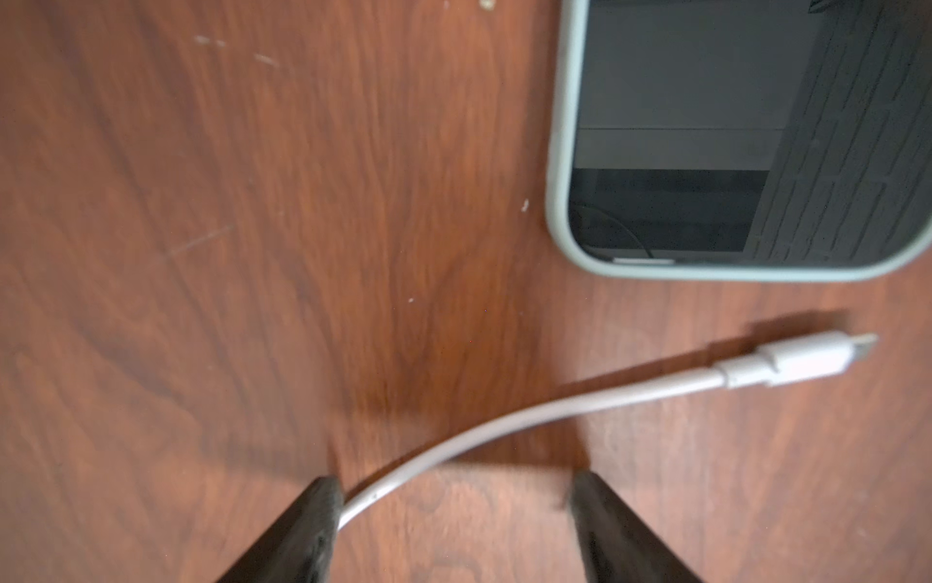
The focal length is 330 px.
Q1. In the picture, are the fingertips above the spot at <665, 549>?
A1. yes

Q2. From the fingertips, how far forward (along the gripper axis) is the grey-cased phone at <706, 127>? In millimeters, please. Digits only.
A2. 6

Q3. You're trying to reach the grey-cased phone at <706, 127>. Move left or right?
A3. right

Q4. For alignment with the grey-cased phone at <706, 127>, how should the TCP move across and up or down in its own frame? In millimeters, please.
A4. 46 right, 87 up

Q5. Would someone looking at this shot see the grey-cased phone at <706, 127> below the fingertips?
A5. no

